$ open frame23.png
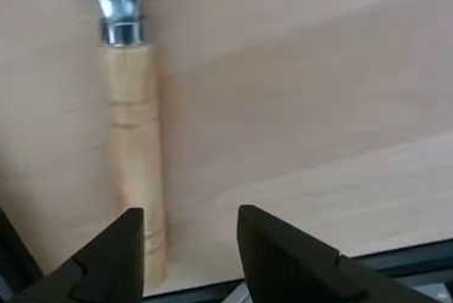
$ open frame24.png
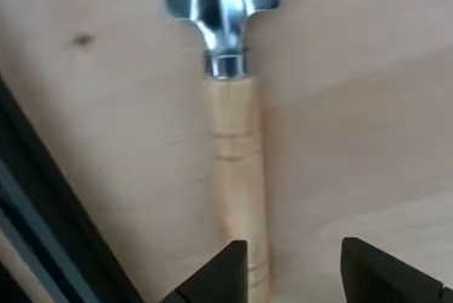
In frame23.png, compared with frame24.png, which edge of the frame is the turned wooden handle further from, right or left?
Right
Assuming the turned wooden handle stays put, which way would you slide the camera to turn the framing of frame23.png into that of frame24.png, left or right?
Left
